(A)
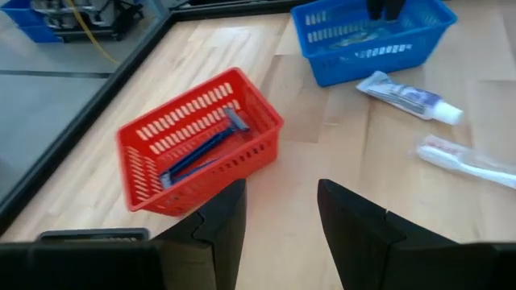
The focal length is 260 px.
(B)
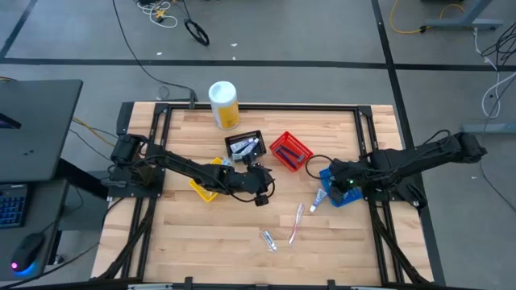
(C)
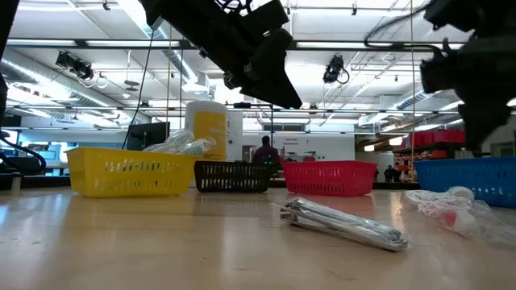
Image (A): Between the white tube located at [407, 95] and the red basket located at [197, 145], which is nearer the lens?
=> white tube
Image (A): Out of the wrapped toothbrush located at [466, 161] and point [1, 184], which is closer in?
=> wrapped toothbrush located at [466, 161]
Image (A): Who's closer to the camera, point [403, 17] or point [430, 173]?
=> point [430, 173]
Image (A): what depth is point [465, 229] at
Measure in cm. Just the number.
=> 19.7
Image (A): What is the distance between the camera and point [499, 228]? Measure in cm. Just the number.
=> 19.2
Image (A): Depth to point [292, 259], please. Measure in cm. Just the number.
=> 21.5
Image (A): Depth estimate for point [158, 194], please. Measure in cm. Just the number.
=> 21.7
